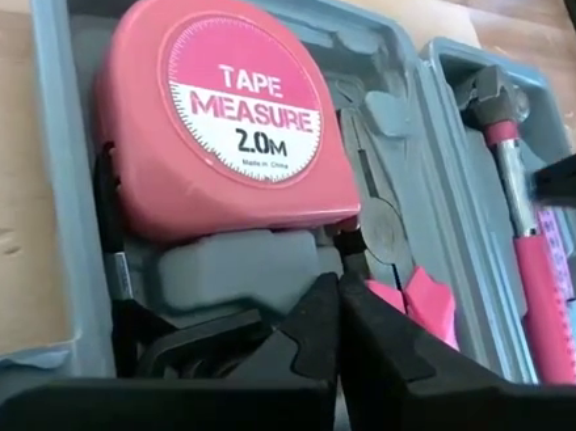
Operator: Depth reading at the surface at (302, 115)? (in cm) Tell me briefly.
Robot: Roughly 10.2 cm from the viewpoint.
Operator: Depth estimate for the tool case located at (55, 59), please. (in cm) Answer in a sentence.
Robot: The depth is 8.1 cm.
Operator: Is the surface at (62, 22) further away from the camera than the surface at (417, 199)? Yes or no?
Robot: no
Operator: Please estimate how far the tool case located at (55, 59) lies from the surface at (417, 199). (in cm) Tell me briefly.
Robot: 10.4 cm or so.
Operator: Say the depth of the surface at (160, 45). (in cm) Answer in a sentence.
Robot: The depth is 8.6 cm.
